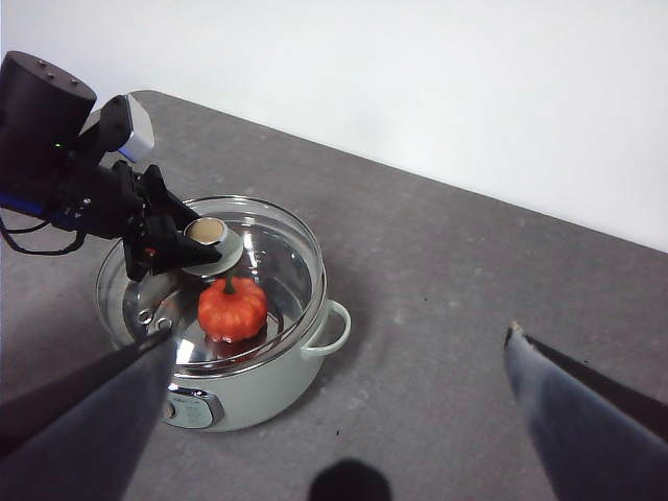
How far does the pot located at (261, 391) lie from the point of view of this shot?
It's about 19.0 in away.
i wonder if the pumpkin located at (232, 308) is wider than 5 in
nope
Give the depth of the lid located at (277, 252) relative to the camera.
23.4 in.
